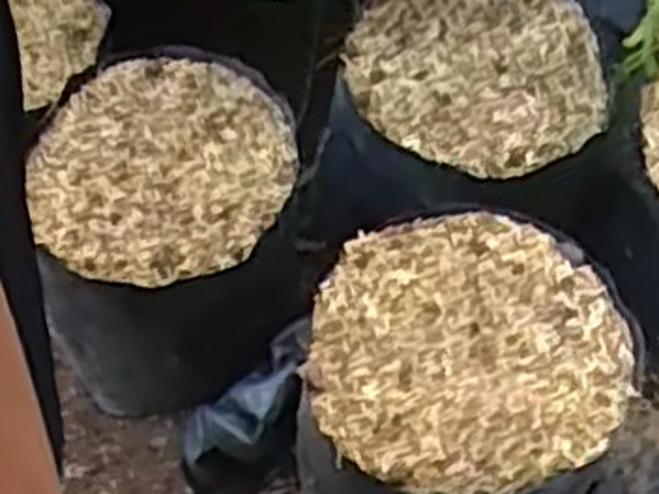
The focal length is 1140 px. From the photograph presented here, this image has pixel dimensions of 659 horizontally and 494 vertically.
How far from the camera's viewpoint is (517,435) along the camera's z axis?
539 millimetres

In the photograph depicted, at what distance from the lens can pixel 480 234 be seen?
61.3 centimetres

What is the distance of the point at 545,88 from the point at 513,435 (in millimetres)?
230

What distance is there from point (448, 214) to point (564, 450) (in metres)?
0.144

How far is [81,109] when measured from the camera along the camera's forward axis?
66.1cm

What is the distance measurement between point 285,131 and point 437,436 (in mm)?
211

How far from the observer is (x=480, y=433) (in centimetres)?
53.7

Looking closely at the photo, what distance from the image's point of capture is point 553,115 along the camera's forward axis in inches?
26.24

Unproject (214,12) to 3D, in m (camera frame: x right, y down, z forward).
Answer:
(-0.089, -0.178, 0.870)

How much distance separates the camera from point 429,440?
0.537m

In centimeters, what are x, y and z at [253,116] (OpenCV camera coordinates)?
(-4.5, -7.5, 66.6)

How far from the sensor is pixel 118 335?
65.6cm

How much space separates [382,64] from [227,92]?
9.2 centimetres

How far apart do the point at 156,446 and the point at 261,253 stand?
0.171 metres

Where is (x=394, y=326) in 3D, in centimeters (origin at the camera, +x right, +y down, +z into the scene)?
(3.1, 4.0, 57.3)

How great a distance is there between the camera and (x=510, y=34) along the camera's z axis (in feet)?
2.305

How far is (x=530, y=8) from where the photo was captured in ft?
2.359
